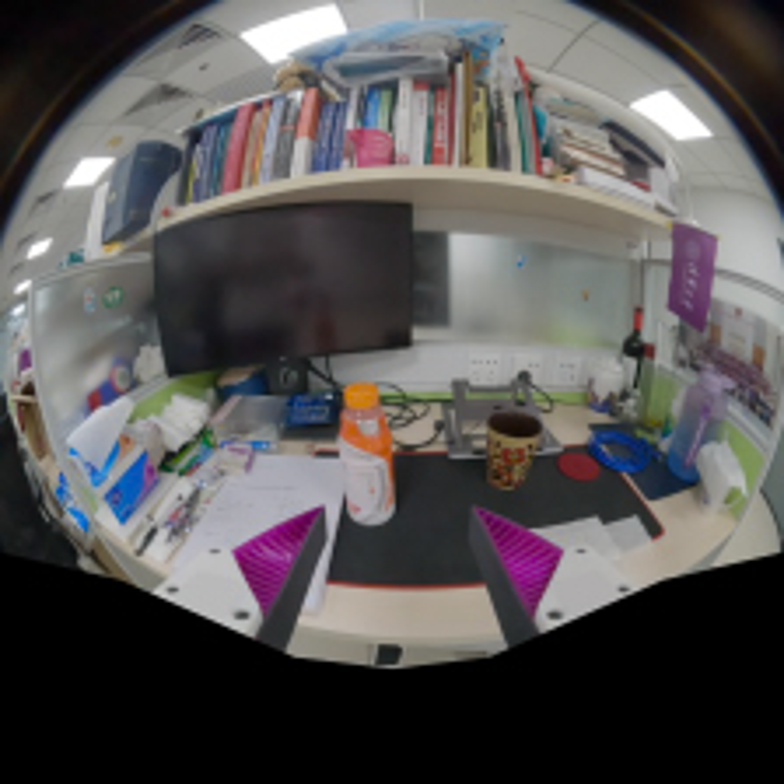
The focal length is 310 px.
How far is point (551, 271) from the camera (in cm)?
63.4
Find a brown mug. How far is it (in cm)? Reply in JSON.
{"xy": [512, 439], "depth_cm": 39.7}
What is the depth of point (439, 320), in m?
0.703
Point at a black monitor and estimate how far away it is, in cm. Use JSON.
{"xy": [299, 281], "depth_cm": 55.2}
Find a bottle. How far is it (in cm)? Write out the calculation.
Pixel: (365, 439)
Opposite edges: (341, 455), (390, 451)
Apparent size = sqrt((390 - 341)^2 + (455 - 451)^2) = 49 px
True size: about 5.7 cm
Depth = focal length * true size / apparent size = 310 * 5.7 / 49 = 36.1 cm
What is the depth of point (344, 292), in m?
0.585
